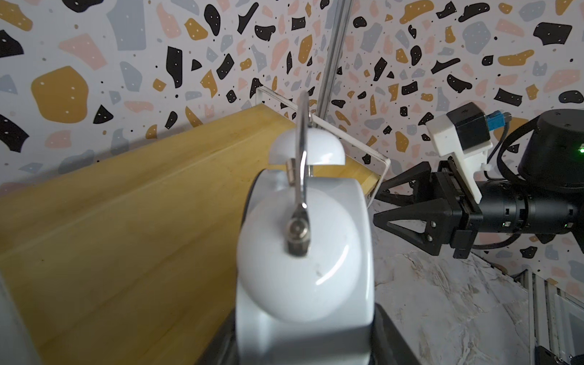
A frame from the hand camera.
need distance the point at (411, 266) to the point at (441, 230)
I need it in metres. Reply in plain English.
0.399 m or so.
need distance the point at (514, 314) to the point at (338, 31)
I need it in metres. Reply in plain English.
0.780 m or so.
need distance the point at (476, 289) to the point at (276, 119)
I need it in metres. Reply in plain English.
0.621 m or so.
Next: the point at (338, 31) or the point at (136, 34), which is closer to the camera? Reply in plain English.
The point at (136, 34), it seems.
